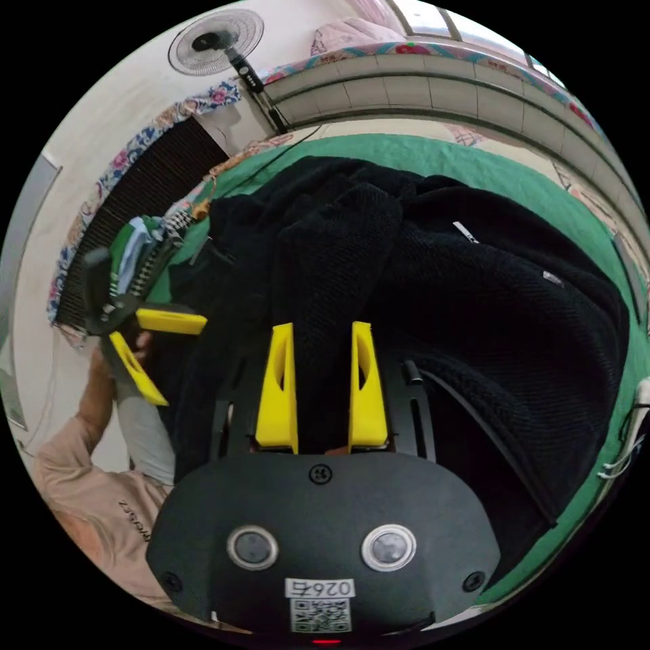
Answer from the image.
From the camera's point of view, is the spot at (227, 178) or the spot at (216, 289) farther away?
the spot at (227, 178)
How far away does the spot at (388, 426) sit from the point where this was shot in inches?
2.5 in
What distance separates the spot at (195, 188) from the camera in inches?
29.0 in
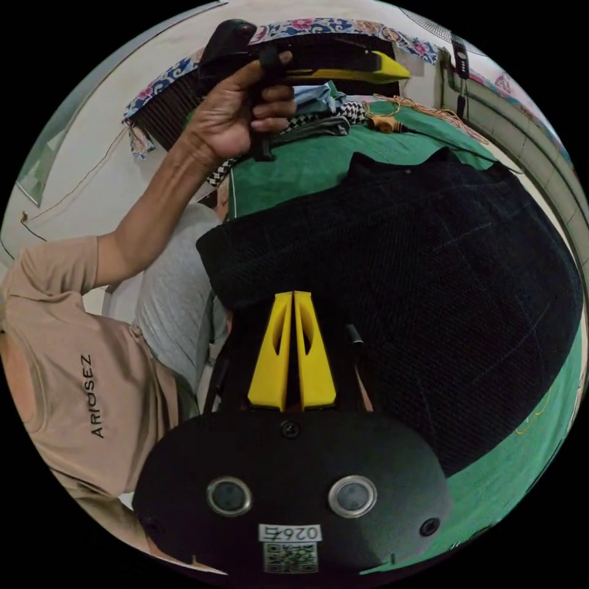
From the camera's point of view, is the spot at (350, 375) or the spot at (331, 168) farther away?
the spot at (331, 168)
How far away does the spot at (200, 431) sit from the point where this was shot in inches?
1.7 in
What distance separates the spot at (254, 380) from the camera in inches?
2.6 in
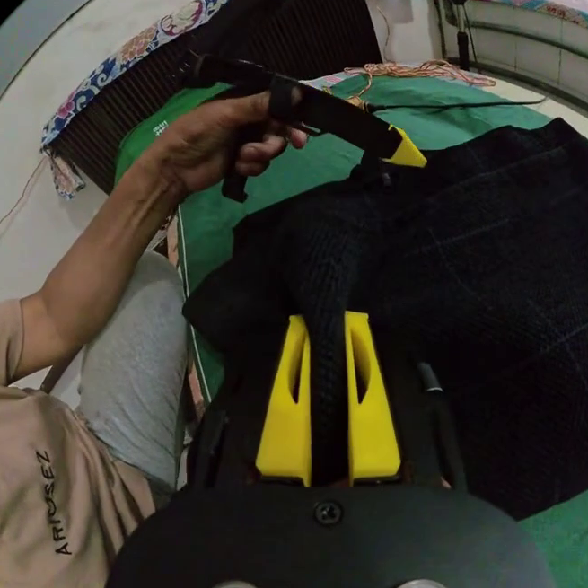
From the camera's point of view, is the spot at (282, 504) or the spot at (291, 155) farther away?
the spot at (291, 155)
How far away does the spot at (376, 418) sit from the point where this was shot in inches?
2.6 in
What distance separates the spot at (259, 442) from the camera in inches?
2.5 in
